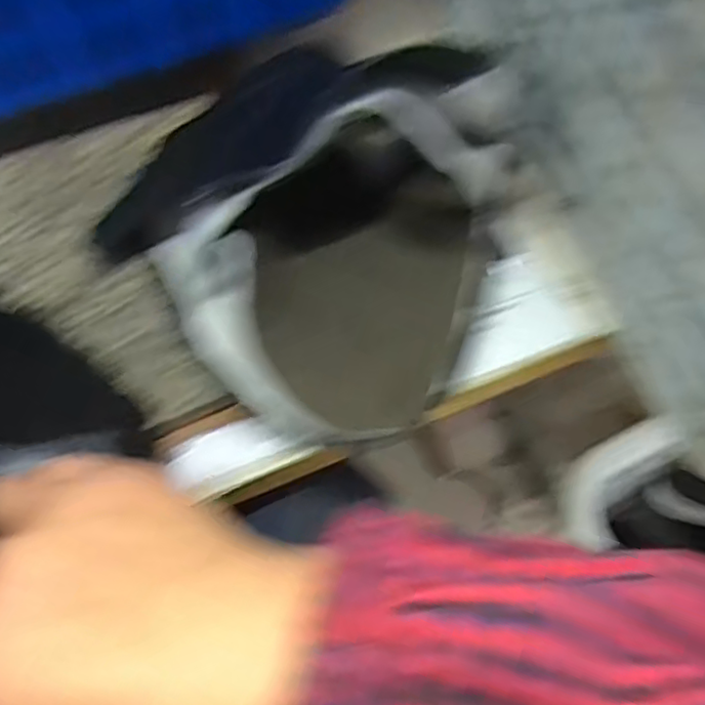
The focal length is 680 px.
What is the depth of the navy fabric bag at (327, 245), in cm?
44.5
